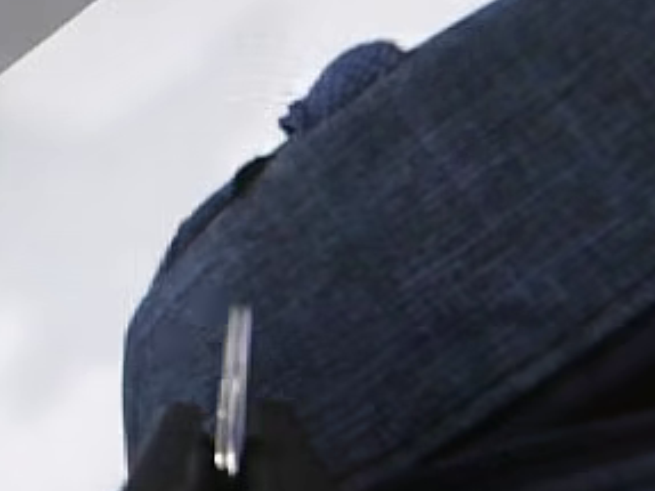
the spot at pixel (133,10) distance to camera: 0.672 meters
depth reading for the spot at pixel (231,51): 0.589 meters
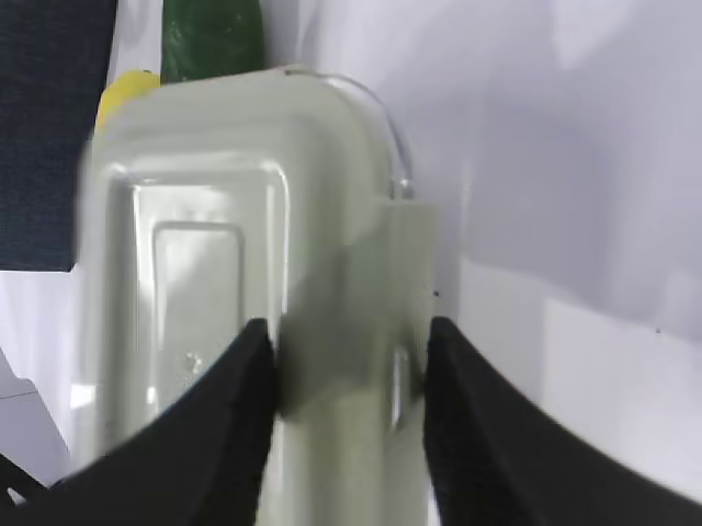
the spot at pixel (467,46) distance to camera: 0.144 meters
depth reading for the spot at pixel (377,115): 0.167 meters
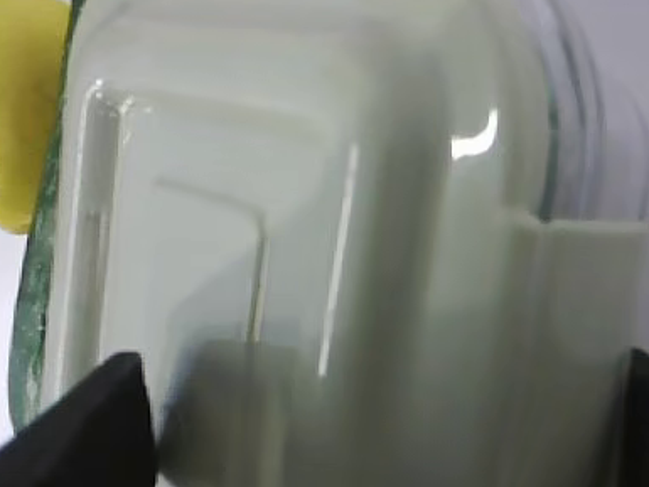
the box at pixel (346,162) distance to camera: 0.091 meters
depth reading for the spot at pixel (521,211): 0.086 meters
